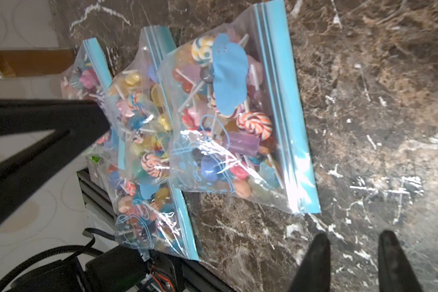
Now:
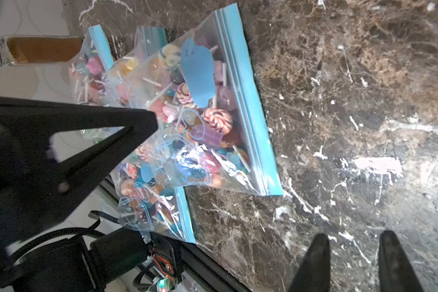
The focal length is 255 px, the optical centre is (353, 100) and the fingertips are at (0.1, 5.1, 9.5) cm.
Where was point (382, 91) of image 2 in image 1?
[402, 110]
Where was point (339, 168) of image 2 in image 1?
[355, 187]
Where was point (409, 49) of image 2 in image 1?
[430, 70]
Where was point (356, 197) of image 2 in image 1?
[373, 215]
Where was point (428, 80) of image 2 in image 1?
out of view
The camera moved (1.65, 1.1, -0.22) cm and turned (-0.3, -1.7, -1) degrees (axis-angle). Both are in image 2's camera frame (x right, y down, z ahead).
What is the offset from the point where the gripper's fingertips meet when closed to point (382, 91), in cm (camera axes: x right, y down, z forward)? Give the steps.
In image 1: (402, 110)
Lens distortion: small
Corrected for the turn = (402, 110) rotated by (0.3, 1.7, 1) degrees = (410, 110)
Shift in x = 410 - 382 = 28 px
Pixels from centre = 410 - 353 = 57 px
Depth = (focal length · move right - pixels from centre · move ahead) / shift = (255 · 1.65 - 57 · (-0.22)) / 28 = (420.75 - (-12.54)) / 28 = 433.29 / 28 = 15.5 cm
Right of the camera = (x - centre x) · depth / focal length = (382 - 353) · 15.5 / 255 = 1.8 cm
Down from the camera = (y - centre y) · depth / focal length = (91 - 100) · 15.5 / 255 = -0.5 cm
Offset = (right, down, depth) - fingertips = (1.8, -0.5, 15.5) - (0.1, 5.1, 9.5) = (1.7, -5.6, 6.0) cm
Is that point where the fingertips would close? no
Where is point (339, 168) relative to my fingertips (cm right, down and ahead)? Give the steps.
In image 1: (355, 187)
Lens distortion: small
Corrected for the turn = (355, 187) rotated by (0.3, 1.7, 1) degrees = (361, 186)
Shift in x = 361 - 339 = 22 px
Pixels from centre = 361 - 353 = 8 px
Depth = (focal length · move right - pixels from centre · move ahead) / shift = (255 · 1.65 - 8 · (-0.22)) / 22 = (420.75 - (-1.76)) / 22 = 422.51 / 22 = 19.2 cm
Right of the camera ≈ -1.0 cm
Down from the camera ≈ 4.8 cm
Offset = (right, down, depth) - fingertips = (-1.0, 4.8, 19.2) - (0.1, 5.1, 9.5) = (-1.1, -0.3, 9.7) cm
Is that point where the fingertips would close? no
